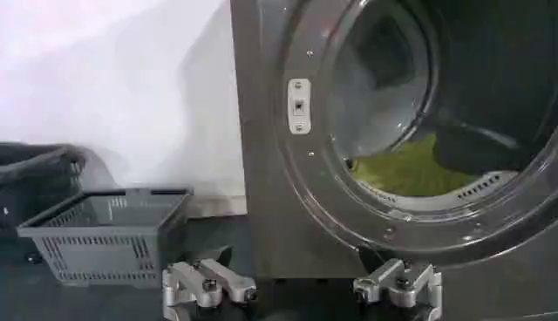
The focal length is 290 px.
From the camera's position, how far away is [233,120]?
0.743m

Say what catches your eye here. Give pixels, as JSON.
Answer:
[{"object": "clothes", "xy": [405, 170]}]

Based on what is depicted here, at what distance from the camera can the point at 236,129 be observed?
2.463 feet
